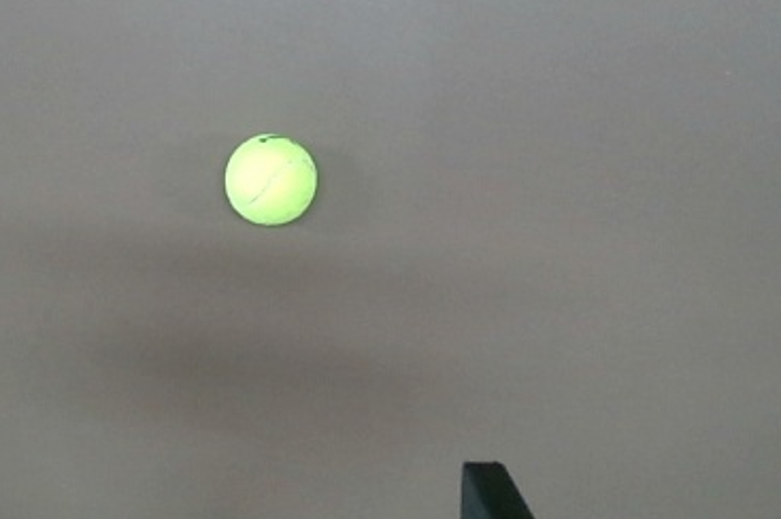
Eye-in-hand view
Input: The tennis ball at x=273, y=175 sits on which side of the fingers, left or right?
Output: right
